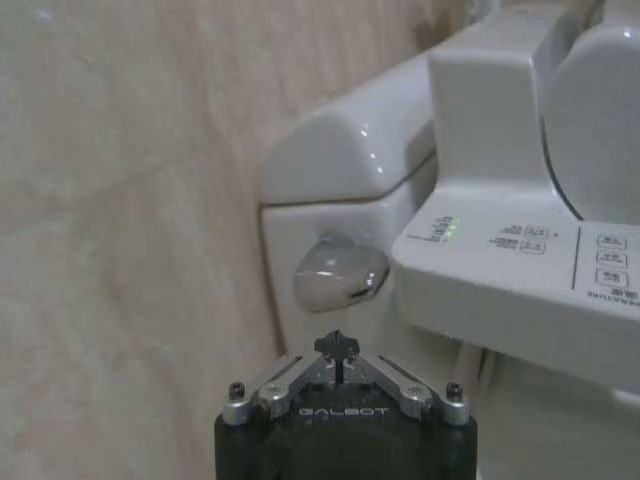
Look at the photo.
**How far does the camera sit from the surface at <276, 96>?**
0.364 meters

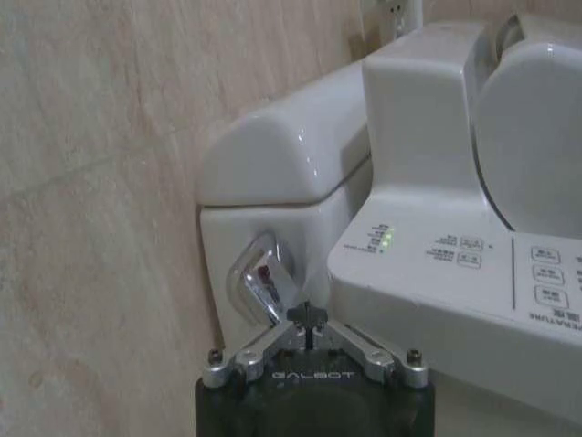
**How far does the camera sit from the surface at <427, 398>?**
0.114 meters

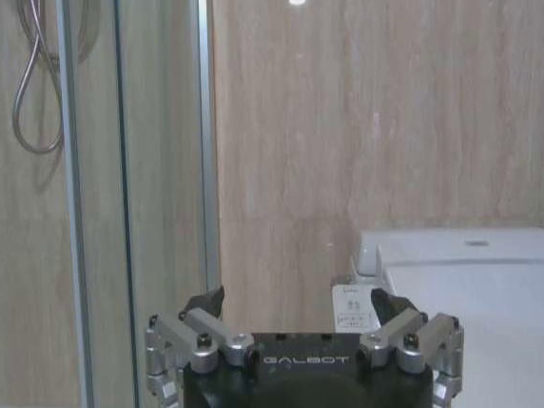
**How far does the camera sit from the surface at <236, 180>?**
0.837 meters

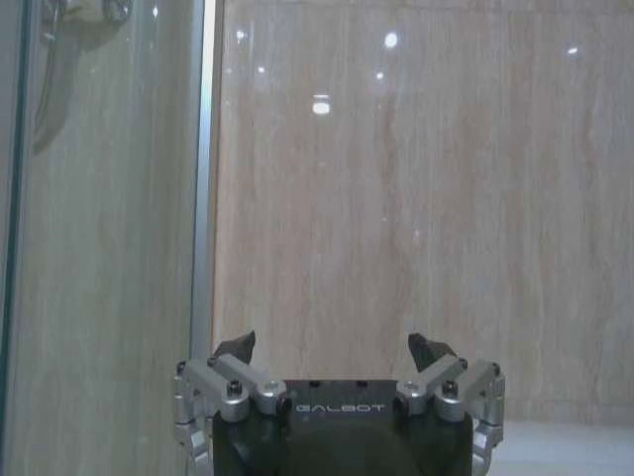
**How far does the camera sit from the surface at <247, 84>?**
0.672 meters

